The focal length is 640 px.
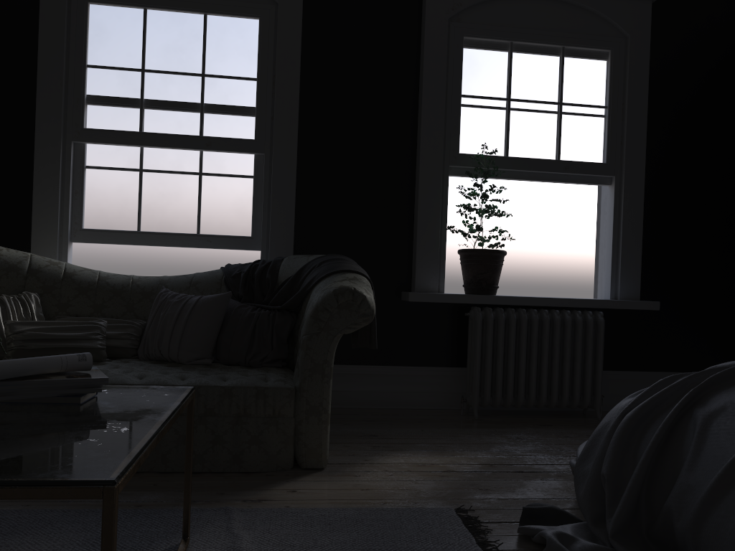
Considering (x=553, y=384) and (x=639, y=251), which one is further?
(x=639, y=251)

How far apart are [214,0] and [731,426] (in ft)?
14.1

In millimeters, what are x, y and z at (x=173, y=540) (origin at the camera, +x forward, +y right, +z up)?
(2290, -699, -909)

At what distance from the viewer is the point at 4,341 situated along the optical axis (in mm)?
3547

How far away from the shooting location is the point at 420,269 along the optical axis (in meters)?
4.86

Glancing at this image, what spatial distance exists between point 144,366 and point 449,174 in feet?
8.91

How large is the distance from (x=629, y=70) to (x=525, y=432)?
3005mm

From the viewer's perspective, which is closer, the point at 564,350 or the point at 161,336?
the point at 161,336

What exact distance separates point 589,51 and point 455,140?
4.39 feet

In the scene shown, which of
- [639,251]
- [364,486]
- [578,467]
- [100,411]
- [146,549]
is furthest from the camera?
[639,251]

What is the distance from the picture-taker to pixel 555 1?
503 centimetres

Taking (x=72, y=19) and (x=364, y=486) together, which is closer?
(x=364, y=486)

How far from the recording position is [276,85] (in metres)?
4.71

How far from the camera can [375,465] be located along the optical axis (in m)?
3.36

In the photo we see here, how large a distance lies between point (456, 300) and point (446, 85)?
5.49 ft

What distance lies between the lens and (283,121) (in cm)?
472

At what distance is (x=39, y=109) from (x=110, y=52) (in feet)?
2.10

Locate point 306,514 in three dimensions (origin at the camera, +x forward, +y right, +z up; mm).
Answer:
(2602, -251, -924)

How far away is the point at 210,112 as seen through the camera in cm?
470

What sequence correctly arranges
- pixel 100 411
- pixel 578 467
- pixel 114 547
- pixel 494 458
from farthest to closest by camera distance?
pixel 494 458 → pixel 578 467 → pixel 100 411 → pixel 114 547

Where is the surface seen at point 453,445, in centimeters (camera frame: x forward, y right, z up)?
(385, 52, -95)

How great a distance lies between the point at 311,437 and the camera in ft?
10.6

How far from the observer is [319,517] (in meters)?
2.57
